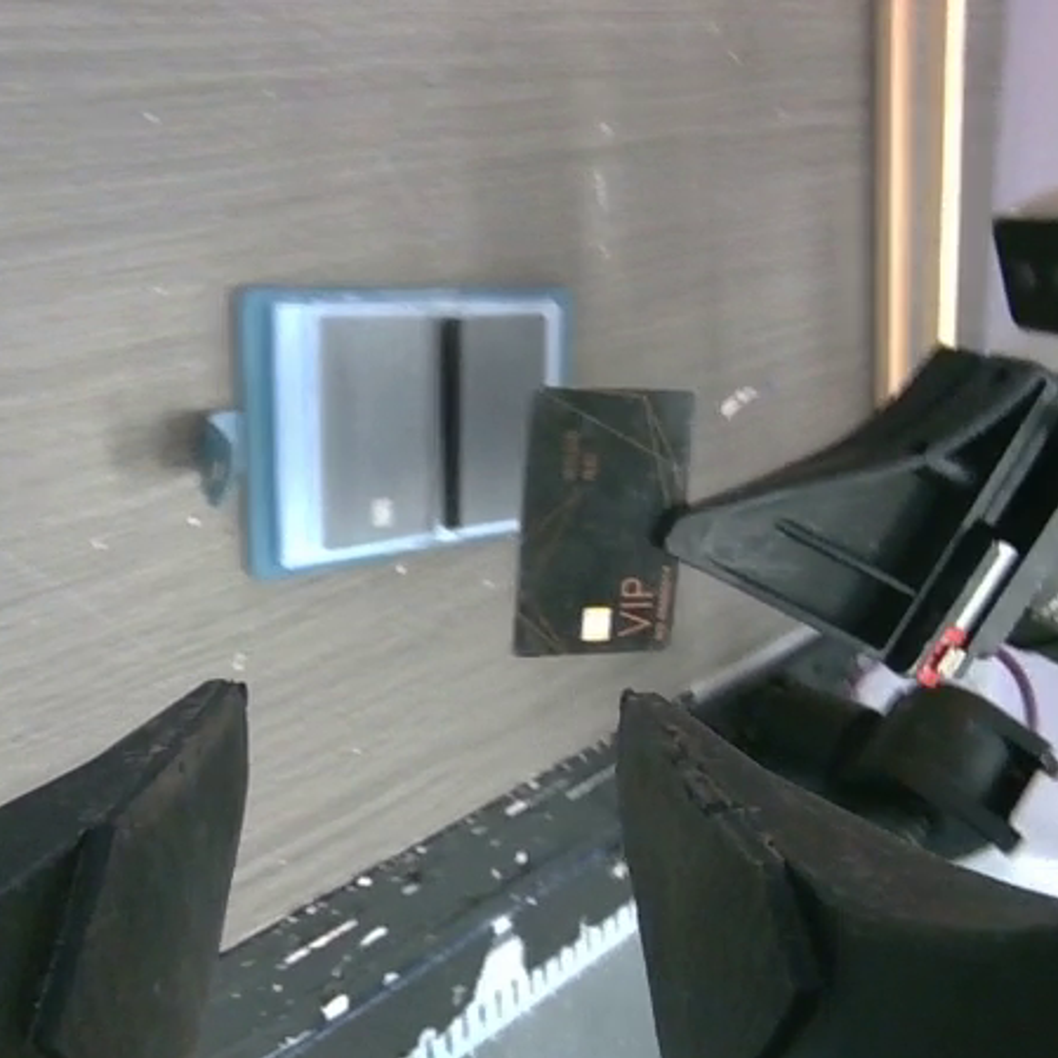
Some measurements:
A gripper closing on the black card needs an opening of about 0.042 metres.
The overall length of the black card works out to 0.083 metres.
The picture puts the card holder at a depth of 0.360 metres.
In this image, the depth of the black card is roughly 0.310 metres.
